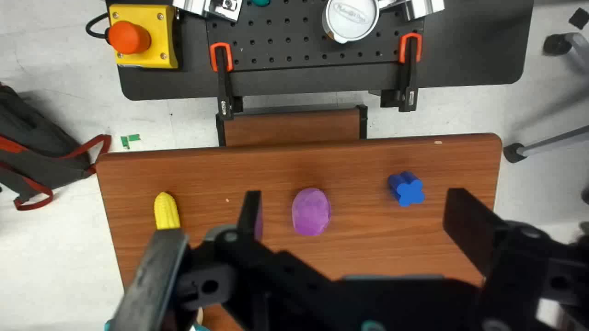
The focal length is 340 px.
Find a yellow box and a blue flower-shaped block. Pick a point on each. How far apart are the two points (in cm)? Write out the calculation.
Yellow box: pixel (152, 16), depth ≈ 41.9 cm
Blue flower-shaped block: pixel (406, 185), depth ≈ 45.3 cm
Offset across the image ≈ 38.9 cm
Depth offset = 45.3 - 41.9 = 3.4 cm
Distance = √(offset across the image² + depth offset²) = √(38.9² + 3.4²) = 39.0 cm
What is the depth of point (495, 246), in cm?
12.4
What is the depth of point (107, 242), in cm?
133.6
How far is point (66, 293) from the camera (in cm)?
140.3
